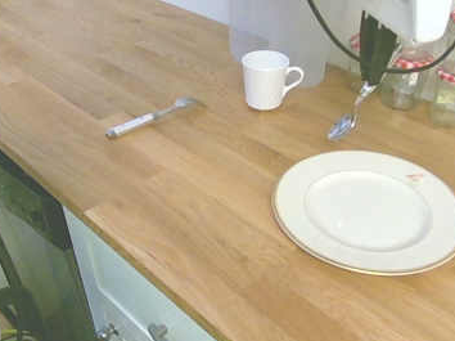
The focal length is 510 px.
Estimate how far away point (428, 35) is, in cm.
55.2
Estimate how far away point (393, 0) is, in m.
0.572
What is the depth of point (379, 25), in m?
0.624
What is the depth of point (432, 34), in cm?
55.3
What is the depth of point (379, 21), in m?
0.622
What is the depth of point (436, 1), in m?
0.531
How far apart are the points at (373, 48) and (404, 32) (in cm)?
8.3
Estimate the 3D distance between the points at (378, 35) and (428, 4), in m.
0.105
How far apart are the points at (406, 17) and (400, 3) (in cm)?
1.9
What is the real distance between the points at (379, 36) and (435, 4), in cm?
10.3
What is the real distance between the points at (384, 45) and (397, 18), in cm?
6.8
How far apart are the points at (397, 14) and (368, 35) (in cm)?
8.5
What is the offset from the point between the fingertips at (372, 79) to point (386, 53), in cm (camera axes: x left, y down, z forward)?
-0.6, -2.3, -4.4
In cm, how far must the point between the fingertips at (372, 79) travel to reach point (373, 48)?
5.4
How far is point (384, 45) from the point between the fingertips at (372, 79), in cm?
6.3
